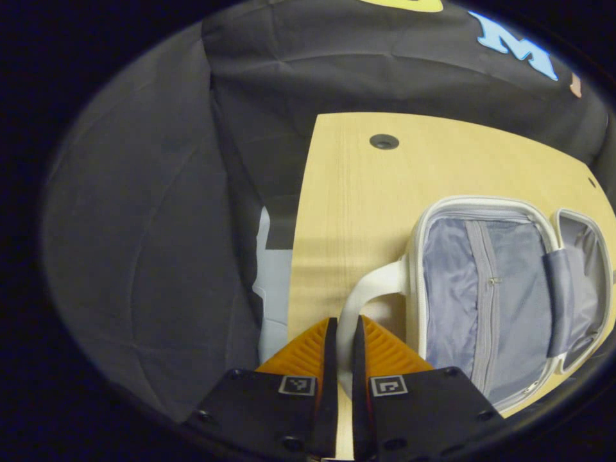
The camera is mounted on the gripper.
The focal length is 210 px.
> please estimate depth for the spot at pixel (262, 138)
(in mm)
798 millimetres
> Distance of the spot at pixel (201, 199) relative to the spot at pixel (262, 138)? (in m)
0.395 metres
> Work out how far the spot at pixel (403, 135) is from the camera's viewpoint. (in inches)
15.2 inches
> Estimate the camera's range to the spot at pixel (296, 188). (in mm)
1054 millimetres
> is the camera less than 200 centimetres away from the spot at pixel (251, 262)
yes
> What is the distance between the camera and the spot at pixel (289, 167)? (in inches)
36.6 inches
